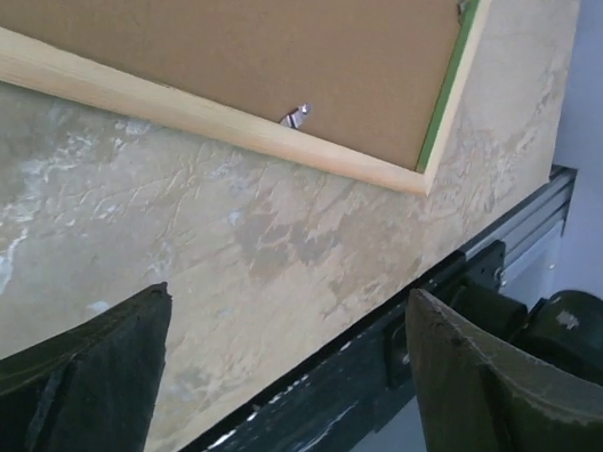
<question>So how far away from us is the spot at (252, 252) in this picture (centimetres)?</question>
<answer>About 26.8 cm.</answer>
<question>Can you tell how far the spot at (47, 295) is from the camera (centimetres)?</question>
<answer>About 19.6 cm.</answer>
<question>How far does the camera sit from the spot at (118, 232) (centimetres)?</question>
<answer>About 20.9 cm.</answer>
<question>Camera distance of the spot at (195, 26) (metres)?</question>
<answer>About 0.193 m.</answer>
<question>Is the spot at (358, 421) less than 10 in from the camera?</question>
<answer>No.</answer>
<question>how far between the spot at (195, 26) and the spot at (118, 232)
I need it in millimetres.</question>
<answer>About 90 mm.</answer>
